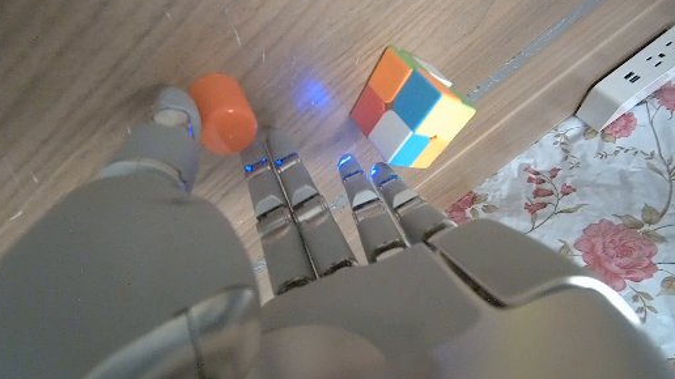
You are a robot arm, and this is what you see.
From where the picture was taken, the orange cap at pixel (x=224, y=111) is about 12.7 cm away.
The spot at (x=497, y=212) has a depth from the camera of 45.9 cm.
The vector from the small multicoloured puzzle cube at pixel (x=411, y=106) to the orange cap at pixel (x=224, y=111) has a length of 10.1 cm.
